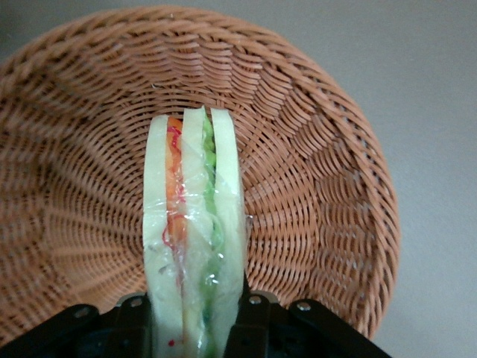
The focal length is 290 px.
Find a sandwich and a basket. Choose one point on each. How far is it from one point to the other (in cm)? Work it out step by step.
Sandwich: pixel (194, 239), depth: about 12.8 cm
Basket: pixel (83, 89), depth: about 19.2 cm
Offset across the image: about 12.1 cm
Depth offset = 19.2 - 12.8 = 6.4 cm
Straight-line distance = sqrt(offset across the image^2 + depth offset^2) = sqrt(12.1^2 + 6.4^2) = 13.7 cm
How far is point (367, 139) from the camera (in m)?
0.169
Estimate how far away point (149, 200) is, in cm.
13.1
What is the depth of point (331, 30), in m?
0.212
